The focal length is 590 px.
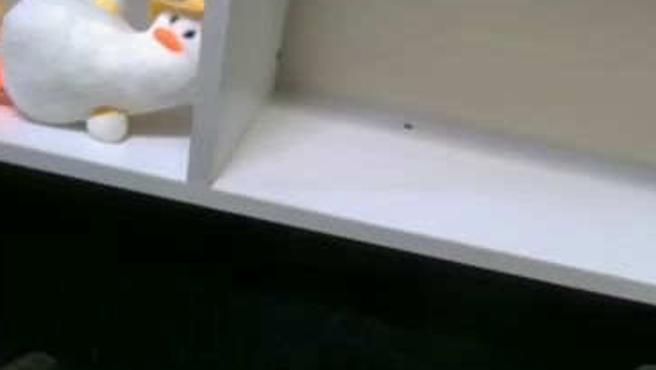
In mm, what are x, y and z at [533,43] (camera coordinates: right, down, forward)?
(158, -109, 446)

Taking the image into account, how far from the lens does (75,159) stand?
315 mm

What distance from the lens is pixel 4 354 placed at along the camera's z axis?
298mm

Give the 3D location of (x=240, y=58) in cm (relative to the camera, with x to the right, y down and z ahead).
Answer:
(-4.7, -6.9, 32.2)

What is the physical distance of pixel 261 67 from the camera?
15.64 inches

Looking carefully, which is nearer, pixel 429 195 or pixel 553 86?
pixel 429 195

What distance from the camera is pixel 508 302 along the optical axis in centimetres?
41.2

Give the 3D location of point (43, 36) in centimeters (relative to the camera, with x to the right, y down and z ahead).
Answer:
(-15.5, -8.1, 32.3)

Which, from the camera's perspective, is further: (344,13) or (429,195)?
(344,13)

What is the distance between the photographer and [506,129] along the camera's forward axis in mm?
480

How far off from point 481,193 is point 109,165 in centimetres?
22.6

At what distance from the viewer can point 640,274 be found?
0.317 metres

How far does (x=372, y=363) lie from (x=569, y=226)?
148 mm

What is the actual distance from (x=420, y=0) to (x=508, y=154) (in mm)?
135

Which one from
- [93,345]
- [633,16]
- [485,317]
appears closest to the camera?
[93,345]

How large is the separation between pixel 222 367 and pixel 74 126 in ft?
0.539

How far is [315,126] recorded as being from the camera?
0.425 metres

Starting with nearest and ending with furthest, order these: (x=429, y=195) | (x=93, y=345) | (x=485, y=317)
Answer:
(x=93, y=345)
(x=429, y=195)
(x=485, y=317)

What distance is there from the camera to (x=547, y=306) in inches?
16.39

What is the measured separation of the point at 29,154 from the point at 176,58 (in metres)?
0.093

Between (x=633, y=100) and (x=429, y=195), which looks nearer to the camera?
(x=429, y=195)

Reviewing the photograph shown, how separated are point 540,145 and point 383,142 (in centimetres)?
14.3

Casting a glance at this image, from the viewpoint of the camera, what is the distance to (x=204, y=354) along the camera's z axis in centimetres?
32.1
